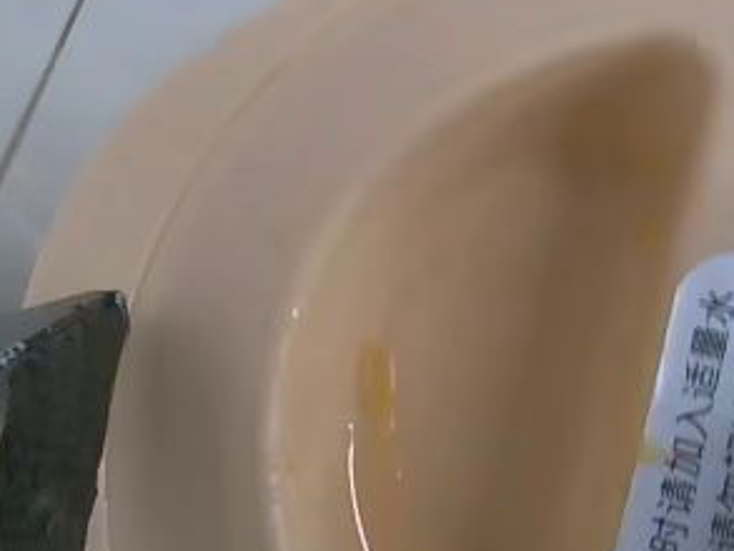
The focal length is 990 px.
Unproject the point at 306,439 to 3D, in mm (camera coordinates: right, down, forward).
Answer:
(-6, 17, 102)

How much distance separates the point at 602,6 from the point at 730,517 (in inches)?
2.09

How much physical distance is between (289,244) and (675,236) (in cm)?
3.9

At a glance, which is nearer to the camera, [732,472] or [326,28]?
[732,472]

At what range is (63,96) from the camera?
28.8 cm

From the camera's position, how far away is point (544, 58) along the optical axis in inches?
4.05

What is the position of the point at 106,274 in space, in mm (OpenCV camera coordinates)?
(-28, 0, 106)

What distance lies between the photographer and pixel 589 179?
4.28 inches

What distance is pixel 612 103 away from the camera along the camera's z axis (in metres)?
0.105

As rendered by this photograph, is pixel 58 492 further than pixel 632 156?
No

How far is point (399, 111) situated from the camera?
0.105m

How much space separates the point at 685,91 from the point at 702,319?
0.025 meters

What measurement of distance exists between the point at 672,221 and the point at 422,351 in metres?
0.031

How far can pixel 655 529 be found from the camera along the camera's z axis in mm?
89

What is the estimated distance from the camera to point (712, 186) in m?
0.096

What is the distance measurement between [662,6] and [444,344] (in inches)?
1.72

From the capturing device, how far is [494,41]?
10.5 cm

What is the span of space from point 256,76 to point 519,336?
41 millimetres

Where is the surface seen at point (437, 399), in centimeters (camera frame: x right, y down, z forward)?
(0.8, 1.4, 11.3)

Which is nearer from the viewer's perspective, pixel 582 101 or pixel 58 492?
pixel 58 492

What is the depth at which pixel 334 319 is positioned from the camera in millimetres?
105
